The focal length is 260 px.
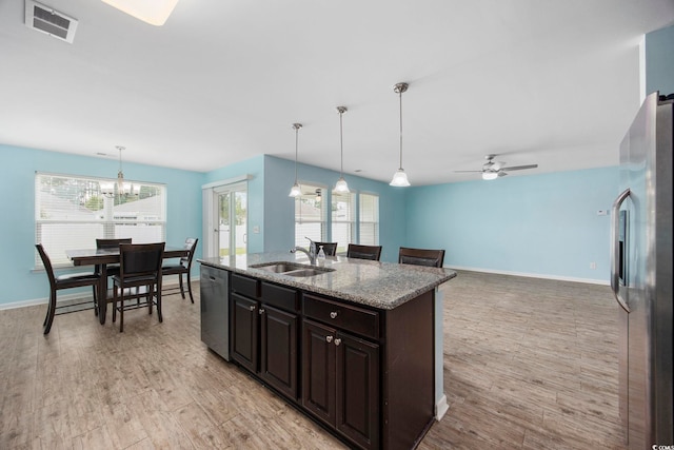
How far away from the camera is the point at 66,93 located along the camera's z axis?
2.39 metres

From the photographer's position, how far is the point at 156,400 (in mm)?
1894

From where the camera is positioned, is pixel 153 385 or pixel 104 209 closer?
pixel 153 385

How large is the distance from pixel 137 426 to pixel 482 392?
2.42m

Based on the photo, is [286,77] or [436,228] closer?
[286,77]

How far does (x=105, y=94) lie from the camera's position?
2.41 m

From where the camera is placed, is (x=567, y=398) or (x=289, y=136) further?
(x=289, y=136)

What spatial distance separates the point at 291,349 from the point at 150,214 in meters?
4.98

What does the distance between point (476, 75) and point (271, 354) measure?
272 centimetres

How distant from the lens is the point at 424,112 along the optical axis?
285cm

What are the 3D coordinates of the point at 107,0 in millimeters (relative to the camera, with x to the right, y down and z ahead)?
(-741, -726, 846)

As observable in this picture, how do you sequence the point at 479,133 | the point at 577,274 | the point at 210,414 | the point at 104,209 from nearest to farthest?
the point at 210,414
the point at 479,133
the point at 104,209
the point at 577,274

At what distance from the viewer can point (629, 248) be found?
122 centimetres

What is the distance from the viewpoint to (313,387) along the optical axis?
1.64 meters

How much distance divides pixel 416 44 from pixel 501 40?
553 millimetres

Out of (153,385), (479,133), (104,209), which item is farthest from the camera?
(104,209)

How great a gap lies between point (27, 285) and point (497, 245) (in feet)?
30.7

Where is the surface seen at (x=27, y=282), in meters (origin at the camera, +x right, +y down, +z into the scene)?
(-4.74, 0.89, 4.01)

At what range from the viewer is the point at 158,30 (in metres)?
1.62

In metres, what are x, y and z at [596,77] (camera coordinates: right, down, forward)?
(2.14, -1.21, 2.15)

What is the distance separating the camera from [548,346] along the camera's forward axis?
9.11 feet

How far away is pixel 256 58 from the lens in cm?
191

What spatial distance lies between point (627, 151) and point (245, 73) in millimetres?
2513
